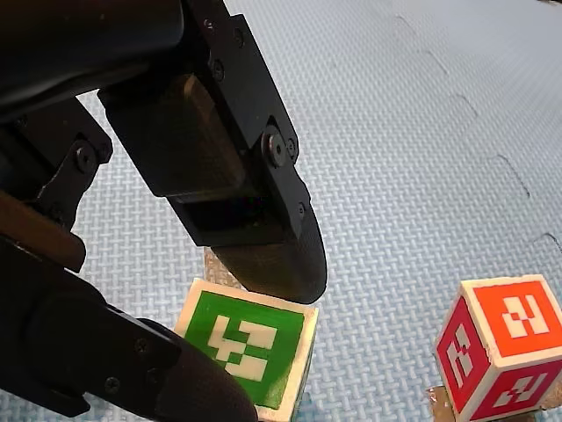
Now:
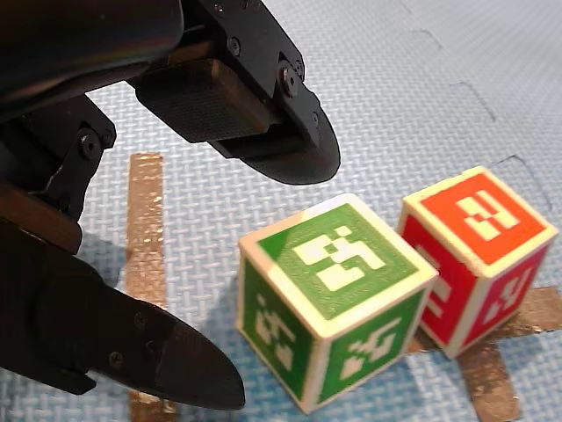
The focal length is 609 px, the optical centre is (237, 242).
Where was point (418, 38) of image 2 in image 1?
[456, 104]
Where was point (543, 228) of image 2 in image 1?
out of view
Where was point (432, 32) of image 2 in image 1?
[468, 98]
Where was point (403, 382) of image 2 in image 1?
out of view
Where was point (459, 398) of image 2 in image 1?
out of view
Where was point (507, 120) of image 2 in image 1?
[540, 195]
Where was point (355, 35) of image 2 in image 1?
[398, 101]
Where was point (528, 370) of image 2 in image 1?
out of view
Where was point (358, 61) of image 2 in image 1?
[404, 130]
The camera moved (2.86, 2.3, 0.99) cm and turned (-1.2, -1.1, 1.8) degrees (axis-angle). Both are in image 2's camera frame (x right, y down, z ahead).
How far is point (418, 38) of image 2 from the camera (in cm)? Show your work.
Match in image 1: (456, 104)
Lens distortion: too large to triangulate
Depth ~ 29.7 cm
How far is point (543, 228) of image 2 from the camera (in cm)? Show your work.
Match in image 1: out of view, so can't triangulate
Depth ~ 14.3 cm
